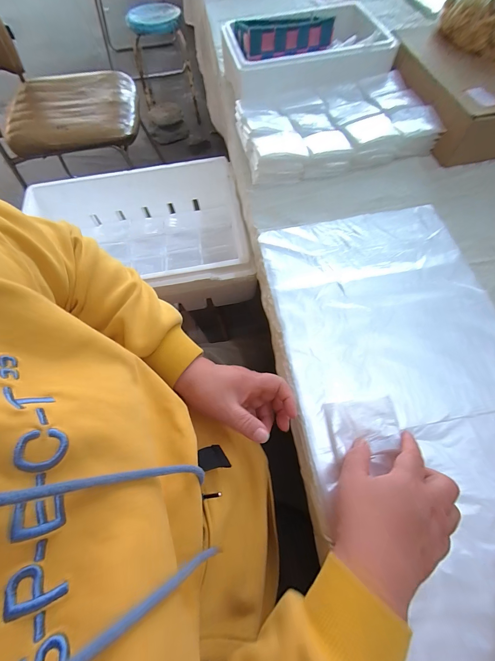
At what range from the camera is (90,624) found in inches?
5.20

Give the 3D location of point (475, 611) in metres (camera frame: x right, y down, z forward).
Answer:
(0.212, 0.261, 0.251)

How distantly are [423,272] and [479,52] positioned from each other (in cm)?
49.7

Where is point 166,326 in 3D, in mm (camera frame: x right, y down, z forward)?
(-89, -4, 295)

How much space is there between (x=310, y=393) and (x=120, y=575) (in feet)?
0.81

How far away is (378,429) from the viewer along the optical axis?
1.034 ft

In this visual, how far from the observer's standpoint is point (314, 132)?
0.48m

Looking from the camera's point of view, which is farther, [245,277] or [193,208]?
[193,208]

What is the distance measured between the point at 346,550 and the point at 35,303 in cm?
30.6

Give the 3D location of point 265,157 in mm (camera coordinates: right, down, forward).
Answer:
(29, -275, 430)

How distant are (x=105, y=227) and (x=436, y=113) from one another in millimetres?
724

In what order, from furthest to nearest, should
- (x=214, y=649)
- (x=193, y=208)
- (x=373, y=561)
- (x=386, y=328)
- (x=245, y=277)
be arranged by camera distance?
(x=193, y=208) → (x=245, y=277) → (x=386, y=328) → (x=214, y=649) → (x=373, y=561)

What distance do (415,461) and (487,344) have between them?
0.21 metres

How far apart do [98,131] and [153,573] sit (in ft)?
3.50

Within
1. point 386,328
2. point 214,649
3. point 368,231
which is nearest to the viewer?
point 214,649

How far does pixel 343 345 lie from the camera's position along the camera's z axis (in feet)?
1.18

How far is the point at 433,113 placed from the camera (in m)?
0.49

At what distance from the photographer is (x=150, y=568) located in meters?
0.16

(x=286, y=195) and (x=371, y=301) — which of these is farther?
(x=286, y=195)

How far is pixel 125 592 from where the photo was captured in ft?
0.48

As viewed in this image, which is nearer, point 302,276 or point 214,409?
point 214,409

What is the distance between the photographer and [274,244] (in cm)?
41.8

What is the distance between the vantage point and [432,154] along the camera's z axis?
50.8 centimetres
